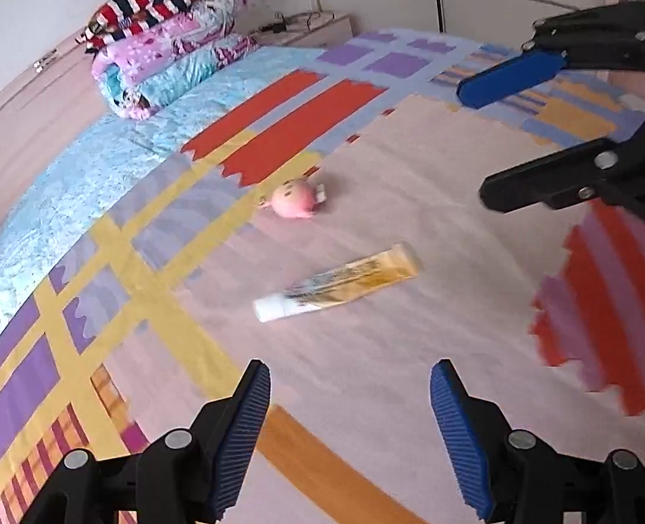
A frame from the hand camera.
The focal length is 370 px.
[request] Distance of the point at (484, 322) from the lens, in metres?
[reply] 0.181m.
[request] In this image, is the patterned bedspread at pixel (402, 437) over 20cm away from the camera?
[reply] no
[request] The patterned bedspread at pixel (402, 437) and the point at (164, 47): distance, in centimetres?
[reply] They're about 145.0cm apart.
